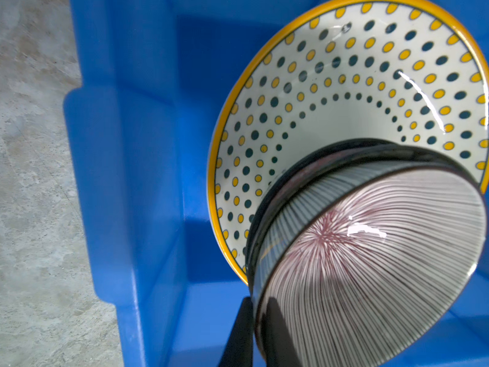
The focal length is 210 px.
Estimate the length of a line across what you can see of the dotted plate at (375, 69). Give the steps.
True span ≈ 18.1 cm
Edge pixels: (207, 172), (487, 66)
Span in pixels = √((487 - 207)² + (172 - 66)²) = 299 px
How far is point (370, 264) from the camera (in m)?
0.13
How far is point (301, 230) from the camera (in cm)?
7.9
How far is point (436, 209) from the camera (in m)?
0.11
